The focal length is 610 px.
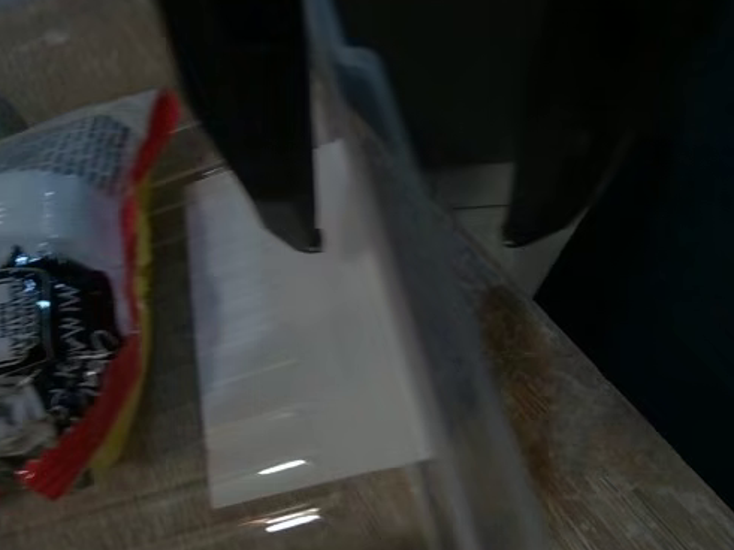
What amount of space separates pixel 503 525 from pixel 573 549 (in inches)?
0.74

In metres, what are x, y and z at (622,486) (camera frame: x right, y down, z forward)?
(0.053, 0.044, 0.124)

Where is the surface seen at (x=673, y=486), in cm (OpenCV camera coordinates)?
(6.2, 4.3, 12.2)

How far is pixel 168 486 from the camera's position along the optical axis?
11.9cm

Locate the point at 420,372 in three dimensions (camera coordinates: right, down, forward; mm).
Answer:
(11, 20, 124)

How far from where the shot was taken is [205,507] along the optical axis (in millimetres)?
133

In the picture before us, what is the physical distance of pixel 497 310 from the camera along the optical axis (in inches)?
5.07

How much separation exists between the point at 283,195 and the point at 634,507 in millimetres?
97

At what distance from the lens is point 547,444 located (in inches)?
5.12

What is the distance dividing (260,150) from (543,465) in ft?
0.312

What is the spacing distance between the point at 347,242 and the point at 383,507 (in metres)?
0.054

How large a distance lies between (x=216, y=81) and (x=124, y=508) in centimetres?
11.0

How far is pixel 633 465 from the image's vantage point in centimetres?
12.5

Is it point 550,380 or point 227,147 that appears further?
point 550,380

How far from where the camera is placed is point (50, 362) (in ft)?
0.362

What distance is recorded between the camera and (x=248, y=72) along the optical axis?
0.209 feet

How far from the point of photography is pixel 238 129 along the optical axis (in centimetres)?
6.9

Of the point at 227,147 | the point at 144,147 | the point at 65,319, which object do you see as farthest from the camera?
the point at 144,147

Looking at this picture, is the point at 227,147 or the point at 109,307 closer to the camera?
the point at 227,147

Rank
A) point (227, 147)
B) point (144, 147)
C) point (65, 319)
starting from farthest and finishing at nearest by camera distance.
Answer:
point (144, 147) → point (65, 319) → point (227, 147)

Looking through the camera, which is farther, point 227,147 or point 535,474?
point 535,474

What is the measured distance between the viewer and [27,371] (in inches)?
4.31
